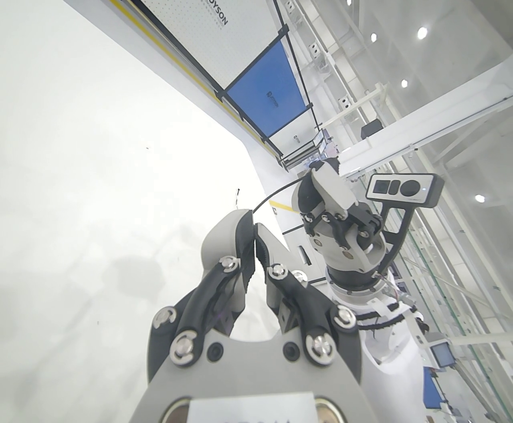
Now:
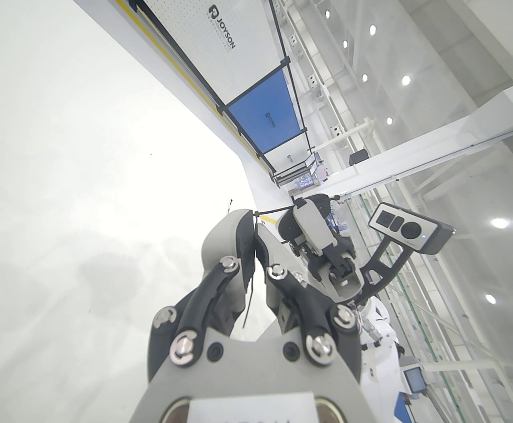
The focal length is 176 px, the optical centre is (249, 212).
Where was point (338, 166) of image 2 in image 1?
[349, 142]
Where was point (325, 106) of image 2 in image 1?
[331, 76]
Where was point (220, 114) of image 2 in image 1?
[220, 100]
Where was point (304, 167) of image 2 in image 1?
[313, 146]
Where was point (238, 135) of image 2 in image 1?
[240, 120]
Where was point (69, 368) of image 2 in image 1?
[87, 378]
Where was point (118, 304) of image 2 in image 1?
[131, 308]
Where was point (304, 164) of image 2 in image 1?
[312, 143]
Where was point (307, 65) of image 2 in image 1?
[307, 32]
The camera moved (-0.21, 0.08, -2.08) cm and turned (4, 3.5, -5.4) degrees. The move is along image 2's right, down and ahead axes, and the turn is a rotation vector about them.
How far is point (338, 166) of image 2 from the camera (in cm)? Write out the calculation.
Match in image 1: (349, 142)
Lens distortion: small
Corrected for the turn = (349, 142) rotated by (-4, -3.5, 5.4) degrees = (338, 166)
Parallax in x = 338 − 338 = 0 px, too small to triangulate
Depth ≈ 396.3 cm
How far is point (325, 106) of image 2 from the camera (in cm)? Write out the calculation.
Match in image 1: (331, 76)
Lens distortion: small
Corrected for the turn = (331, 76) rotated by (-4, -3.5, 5.4) degrees = (326, 105)
Parallax in x = 326 − 325 = 1 px, too small to triangulate
Depth ≈ 409.3 cm
